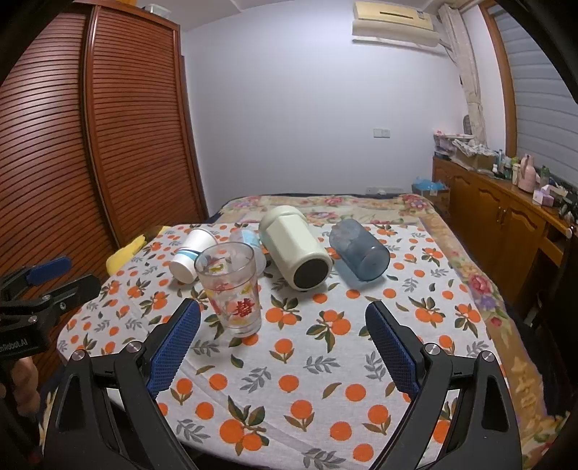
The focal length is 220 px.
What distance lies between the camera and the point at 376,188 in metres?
2.139

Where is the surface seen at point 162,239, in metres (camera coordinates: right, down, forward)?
(-0.313, -0.001, 0.520)

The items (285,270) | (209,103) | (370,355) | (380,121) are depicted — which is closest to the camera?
(370,355)

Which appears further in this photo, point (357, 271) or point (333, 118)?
point (333, 118)

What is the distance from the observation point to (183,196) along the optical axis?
1.240 meters

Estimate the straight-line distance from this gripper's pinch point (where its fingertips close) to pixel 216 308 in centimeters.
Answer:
12.7

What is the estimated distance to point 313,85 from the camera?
1748 mm

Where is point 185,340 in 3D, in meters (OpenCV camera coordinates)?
(-0.046, 0.048, 0.092)

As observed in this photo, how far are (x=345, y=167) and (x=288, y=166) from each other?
587mm

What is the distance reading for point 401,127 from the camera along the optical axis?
1781 mm

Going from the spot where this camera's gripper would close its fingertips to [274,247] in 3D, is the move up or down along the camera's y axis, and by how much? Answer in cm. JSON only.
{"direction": "up", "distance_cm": 2.4}

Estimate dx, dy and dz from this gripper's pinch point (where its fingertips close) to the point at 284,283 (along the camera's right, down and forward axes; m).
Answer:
(0.001, 0.032, 0.212)

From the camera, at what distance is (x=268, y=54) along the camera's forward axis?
1631mm

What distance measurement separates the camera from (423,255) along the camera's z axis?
364 mm

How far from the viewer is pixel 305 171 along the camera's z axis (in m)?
2.187

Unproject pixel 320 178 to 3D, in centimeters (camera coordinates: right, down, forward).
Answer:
(39.3, -62.5, 220.2)

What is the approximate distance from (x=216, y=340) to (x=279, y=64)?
2.326 metres

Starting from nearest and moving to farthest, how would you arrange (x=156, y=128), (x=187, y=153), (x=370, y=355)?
(x=370, y=355)
(x=156, y=128)
(x=187, y=153)

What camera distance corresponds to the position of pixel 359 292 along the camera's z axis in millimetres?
307

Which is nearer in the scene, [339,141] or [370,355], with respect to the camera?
[370,355]

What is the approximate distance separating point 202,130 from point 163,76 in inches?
50.11

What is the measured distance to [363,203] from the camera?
52.70 inches

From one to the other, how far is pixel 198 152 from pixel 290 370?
2523 mm

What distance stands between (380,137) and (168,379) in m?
2.335

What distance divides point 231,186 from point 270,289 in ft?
7.357

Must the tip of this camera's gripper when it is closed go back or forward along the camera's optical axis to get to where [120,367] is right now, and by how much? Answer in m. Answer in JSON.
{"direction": "back", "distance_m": 0.076}

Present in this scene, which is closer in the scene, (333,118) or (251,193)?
(333,118)
